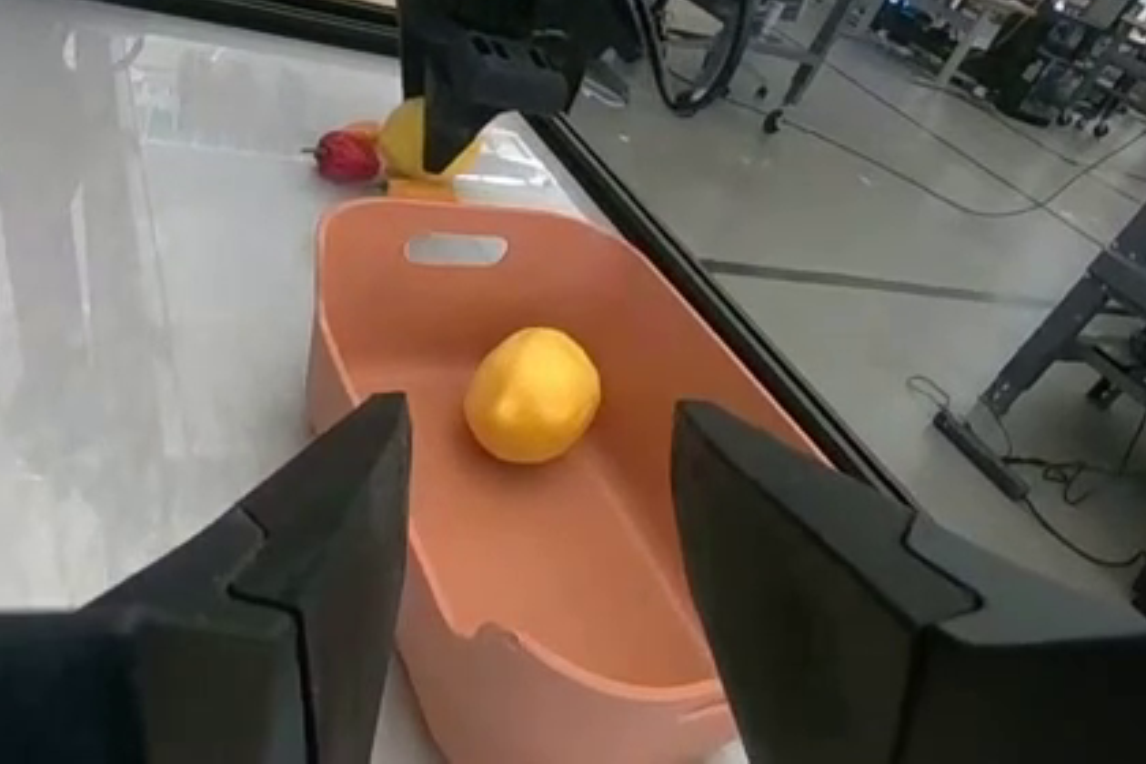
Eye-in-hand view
Assuming identical actual sizes, which would cover fewer pixels: the fruit near (536,383) or the lemon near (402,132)?
[1] the fruit [2] the lemon
-> [2]
If both were the same real size, which would look smaller in the photo: the lemon or the fruit near (536,383)?
[1] the fruit [2] the lemon
-> [2]
Zoomed in at the bottom of this image and scrolling up, which of the fruit near (536,383) or the lemon comes into view first?
[1] the fruit [2] the lemon
-> [1]
